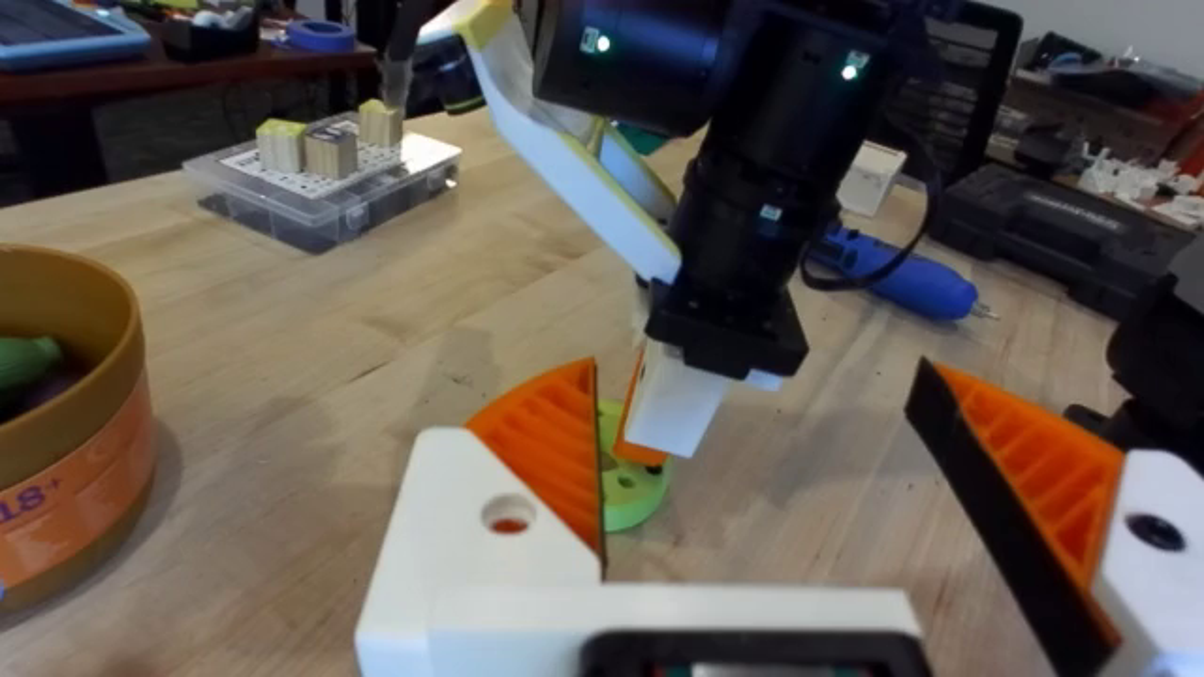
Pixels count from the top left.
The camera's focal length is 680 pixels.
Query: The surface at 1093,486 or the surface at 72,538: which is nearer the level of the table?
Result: The surface at 72,538
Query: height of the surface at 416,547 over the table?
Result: 20.6 centimetres
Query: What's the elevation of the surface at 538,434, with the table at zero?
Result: 20.2 centimetres
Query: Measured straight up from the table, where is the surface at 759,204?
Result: 18.5 centimetres
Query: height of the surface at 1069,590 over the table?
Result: 21.2 centimetres
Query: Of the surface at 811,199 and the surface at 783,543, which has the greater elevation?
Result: The surface at 811,199
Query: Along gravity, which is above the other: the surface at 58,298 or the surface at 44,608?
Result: The surface at 58,298
